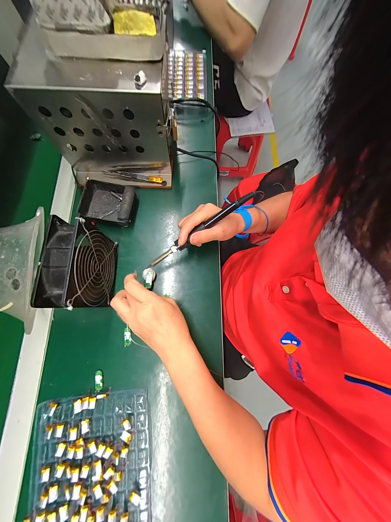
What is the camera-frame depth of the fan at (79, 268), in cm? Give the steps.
Opposite edges: (75, 218), (75, 308)
Real size parallel to the image plane ≈ 13.9 cm
Apparent size = 308 - 218 = 90 px
Focal length ≈ 180 px
Distance = focal length · real size / apparent size = 180 · 13.9 / 90 = 27.8 cm
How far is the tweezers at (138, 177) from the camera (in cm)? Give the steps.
Opposite edges: (111, 173), (166, 182)
Real size parallel to the image plane ≈ 11.8 cm
Apparent size = √((166 - 111)² + (182 - 173)²) = 56 px
Distance = focal length · real size / apparent size = 180 · 11.8 / 56 = 37.9 cm
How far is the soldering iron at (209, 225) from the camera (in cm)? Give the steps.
Opposite edges: (152, 262), (263, 192)
Real size parallel to the image plane ≈ 21.6 cm
Apparent size = √((263 - 152)² + (262 - 192)²) = 131 px
Distance = focal length · real size / apparent size = 180 · 21.6 / 131 = 29.7 cm
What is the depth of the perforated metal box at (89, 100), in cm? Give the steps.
Opposite edges: (32, 14), (170, 188)
Real size parallel to the image plane ≈ 38.4 cm
Apparent size = √((170 - 32)² + (188 - 14)²) = 222 px
Distance = focal length · real size / apparent size = 180 · 38.4 / 222 = 31.1 cm
